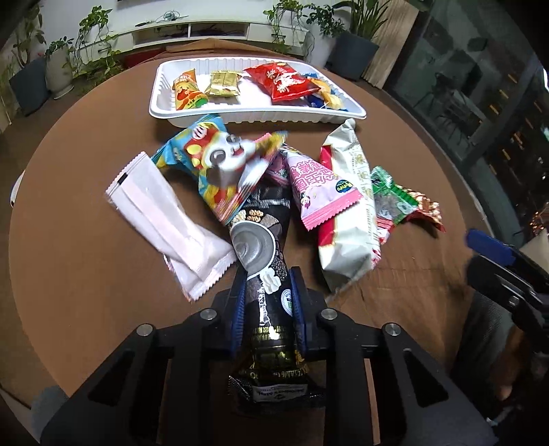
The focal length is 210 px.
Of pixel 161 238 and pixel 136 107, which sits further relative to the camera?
pixel 136 107

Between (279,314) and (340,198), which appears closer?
(279,314)

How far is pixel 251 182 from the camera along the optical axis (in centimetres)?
14.1

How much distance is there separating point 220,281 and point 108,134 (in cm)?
26.2

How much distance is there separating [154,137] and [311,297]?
0.816 feet

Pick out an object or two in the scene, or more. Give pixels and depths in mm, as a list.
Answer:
- long black foil snack packet (269, 308): 100 mm

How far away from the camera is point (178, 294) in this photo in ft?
0.453

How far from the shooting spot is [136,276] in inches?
5.47

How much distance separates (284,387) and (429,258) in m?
0.232

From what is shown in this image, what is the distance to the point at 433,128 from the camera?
1960 millimetres

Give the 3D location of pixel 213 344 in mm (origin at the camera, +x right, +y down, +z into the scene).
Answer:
(-20, 44, 65)

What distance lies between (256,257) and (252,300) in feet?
0.081

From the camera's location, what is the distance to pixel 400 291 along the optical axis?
0.176 meters

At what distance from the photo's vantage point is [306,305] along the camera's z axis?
0.087m

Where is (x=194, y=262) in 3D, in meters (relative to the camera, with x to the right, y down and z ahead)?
(-0.052, 0.027, 0.139)

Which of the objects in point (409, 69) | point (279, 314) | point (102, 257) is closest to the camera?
point (279, 314)

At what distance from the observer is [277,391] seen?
0.266 ft

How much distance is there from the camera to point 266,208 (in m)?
0.136
